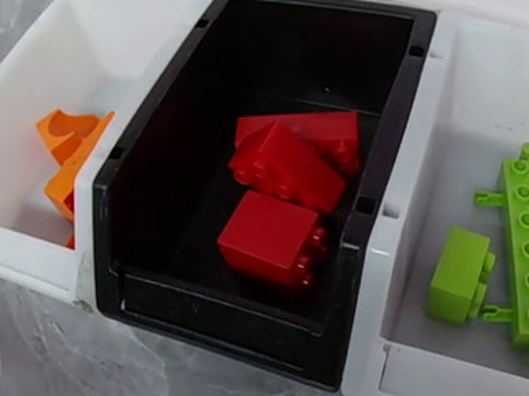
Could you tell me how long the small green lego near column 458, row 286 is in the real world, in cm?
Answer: Roughly 4 cm
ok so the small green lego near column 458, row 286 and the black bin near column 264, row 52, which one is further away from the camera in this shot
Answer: The black bin
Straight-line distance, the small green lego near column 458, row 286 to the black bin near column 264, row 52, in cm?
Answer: Roughly 17 cm
